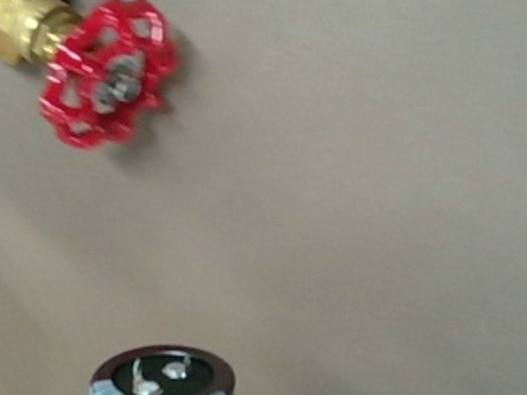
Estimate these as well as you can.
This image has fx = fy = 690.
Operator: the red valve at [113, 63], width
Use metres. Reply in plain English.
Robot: The red valve at [113, 63] is approximately 0.049m in width.
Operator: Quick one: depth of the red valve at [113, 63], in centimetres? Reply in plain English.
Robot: From where the picture was taken, the red valve at [113, 63] is about 20.7cm away.
